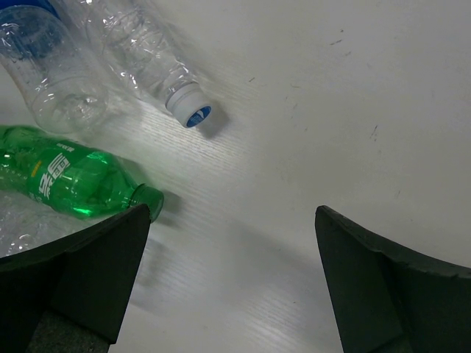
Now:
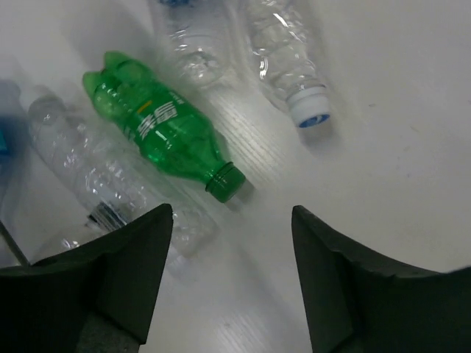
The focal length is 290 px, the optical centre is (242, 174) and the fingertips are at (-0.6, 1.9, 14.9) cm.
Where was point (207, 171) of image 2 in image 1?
[122, 201]
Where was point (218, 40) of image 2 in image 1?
[82, 78]
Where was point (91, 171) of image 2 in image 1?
[18, 239]
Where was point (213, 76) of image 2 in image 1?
[99, 110]
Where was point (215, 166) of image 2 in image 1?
[128, 193]
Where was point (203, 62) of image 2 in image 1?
[82, 102]
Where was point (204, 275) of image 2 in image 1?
[168, 293]
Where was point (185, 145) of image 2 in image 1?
[99, 184]
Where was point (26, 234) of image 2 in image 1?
out of view
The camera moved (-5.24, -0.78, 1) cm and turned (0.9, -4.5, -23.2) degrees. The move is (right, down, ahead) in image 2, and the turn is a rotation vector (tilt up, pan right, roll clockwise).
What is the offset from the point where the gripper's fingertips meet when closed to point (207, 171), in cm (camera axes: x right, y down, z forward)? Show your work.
In image 1: (122, 201)
Lens distortion: small
With the camera's turn undone = (122, 201) rotated by (-0.9, 4.5, 23.2) degrees = (146, 161)
Parallax in x = 146 - 207 = -61 px
Pixels from centre = 146 - 242 = -96 px
Depth = (focal length * move right - pixels from centre * move ahead) / parallax = (290 * (-5.24) - (-96) * 1) / (-61) = (-1519.6 - (-96)) / (-61) = -1423.6 / (-61) = 23.3 cm
Right of the camera = (x - centre x) * depth / focal length = (207 - 242) * 23.3 / 290 = -2.8 cm
Down from the camera = (y - centre y) * depth / focal length = (171 - 174) * 23.3 / 290 = -0.2 cm
From the fingertips = (right, down, depth) - fingertips = (-2.8, -0.2, 23.3) - (-0.6, 1.9, 14.9) = (-2.2, -2.1, 8.4) cm
If I closed now, would that point be between the fingertips? no
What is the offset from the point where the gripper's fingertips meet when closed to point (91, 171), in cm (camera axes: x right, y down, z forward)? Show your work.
In image 1: (18, 239)
Lens distortion: small
With the camera's turn undone = (18, 239) rotated by (-0.9, 4.5, 23.2) degrees = (44, 156)
Parallax in x = 44 - 91 = -47 px
Pixels from centre = 44 - 242 = -198 px
Depth = (focal length * move right - pixels from centre * move ahead) / parallax = (290 * (-5.24) - (-198) * 1) / (-47) = (-1519.6 - (-198)) / (-47) = -1321.6 / (-47) = 28.1 cm
Right of the camera = (x - centre x) * depth / focal length = (91 - 242) * 28.1 / 290 = -14.6 cm
Down from the camera = (y - centre y) * depth / focal length = (171 - 174) * 28.1 / 290 = -0.3 cm
From the fingertips = (right, down, depth) - fingertips = (-14.6, -0.3, 28.1) - (-0.6, 1.9, 14.9) = (-14.0, -2.2, 13.2) cm
If I closed now, would that point be between the fingertips? no
